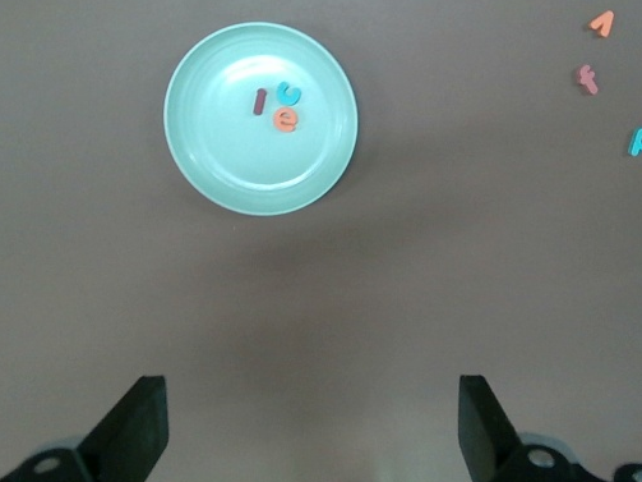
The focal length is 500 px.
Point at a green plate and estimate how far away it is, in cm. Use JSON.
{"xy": [255, 168], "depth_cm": 53.7}
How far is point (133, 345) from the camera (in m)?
0.59
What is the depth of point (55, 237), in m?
0.55
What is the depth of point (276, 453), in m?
0.64
